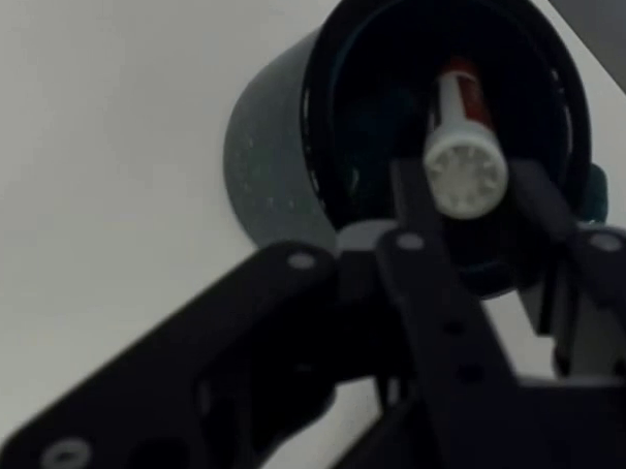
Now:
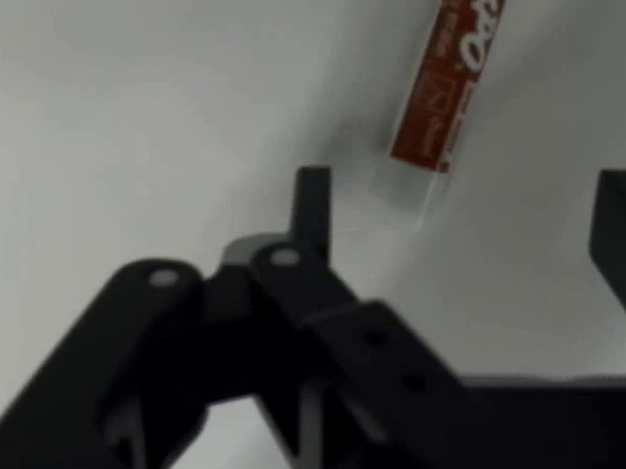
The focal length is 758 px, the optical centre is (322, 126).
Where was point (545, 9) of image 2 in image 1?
hidden
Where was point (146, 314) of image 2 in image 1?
on the gripper
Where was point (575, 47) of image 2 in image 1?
hidden
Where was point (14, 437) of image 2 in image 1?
on the gripper
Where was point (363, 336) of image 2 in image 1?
on the gripper
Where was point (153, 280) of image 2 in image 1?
on the gripper
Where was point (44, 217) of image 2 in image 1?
out of view
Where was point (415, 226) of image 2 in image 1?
out of view
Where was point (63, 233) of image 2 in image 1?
out of view
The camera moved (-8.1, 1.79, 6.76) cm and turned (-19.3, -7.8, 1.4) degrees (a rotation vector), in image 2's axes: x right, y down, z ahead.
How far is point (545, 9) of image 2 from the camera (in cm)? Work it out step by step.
Same point in image 1: hidden, so can't triangulate
Depth by eye ≈ 21.6 cm
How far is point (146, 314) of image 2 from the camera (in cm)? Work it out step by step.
Same point in image 1: it moves with the camera, so can't triangulate
Depth by eye ≈ 10.6 cm
